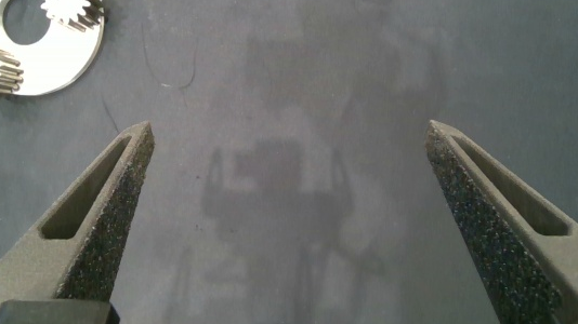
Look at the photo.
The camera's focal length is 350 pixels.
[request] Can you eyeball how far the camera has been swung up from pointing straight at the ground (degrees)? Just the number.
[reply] 5
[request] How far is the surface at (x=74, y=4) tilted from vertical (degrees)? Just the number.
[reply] 83
